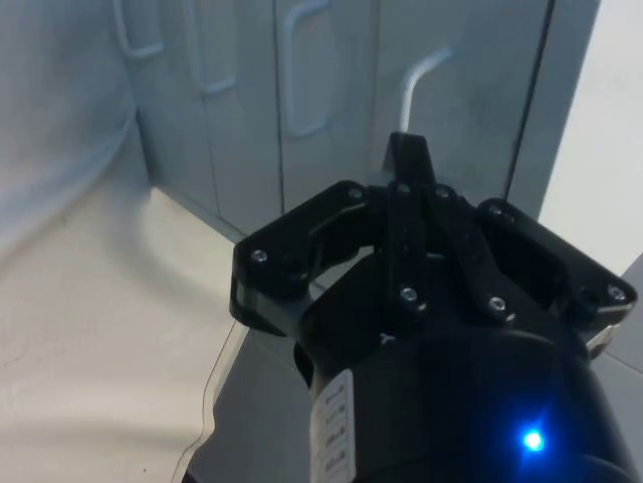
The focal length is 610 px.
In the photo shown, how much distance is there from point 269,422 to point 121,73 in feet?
3.800

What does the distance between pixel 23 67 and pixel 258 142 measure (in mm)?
174

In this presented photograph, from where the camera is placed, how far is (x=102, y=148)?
48.7 cm

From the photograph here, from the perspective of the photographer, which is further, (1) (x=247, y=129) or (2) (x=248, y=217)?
(2) (x=248, y=217)

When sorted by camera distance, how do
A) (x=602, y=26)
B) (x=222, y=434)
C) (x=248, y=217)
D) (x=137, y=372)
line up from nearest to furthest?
(x=602, y=26) < (x=248, y=217) < (x=137, y=372) < (x=222, y=434)

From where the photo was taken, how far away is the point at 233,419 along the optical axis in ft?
5.261

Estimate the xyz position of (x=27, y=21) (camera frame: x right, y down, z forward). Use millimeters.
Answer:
(-195, -152, 407)

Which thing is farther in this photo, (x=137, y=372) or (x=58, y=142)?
(x=137, y=372)

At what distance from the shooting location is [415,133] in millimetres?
279

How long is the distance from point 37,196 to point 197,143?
0.425ft

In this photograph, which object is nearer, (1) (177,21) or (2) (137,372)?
(1) (177,21)

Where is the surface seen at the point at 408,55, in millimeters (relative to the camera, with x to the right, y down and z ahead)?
(36, -83, 261)

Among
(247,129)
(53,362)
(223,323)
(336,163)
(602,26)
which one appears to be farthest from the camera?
(223,323)

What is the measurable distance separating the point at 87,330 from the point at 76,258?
8.1cm

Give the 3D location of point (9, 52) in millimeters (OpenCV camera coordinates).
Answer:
(-208, -132, 407)

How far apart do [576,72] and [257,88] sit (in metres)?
0.196

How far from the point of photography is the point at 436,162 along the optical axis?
0.279m

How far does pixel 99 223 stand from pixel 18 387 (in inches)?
6.38

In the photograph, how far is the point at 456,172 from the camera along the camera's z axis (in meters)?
0.273

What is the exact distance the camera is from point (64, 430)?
1.963 feet

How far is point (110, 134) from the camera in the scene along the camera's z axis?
0.488 metres

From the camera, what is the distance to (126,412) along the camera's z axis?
650 mm

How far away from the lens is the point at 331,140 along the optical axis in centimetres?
32.9
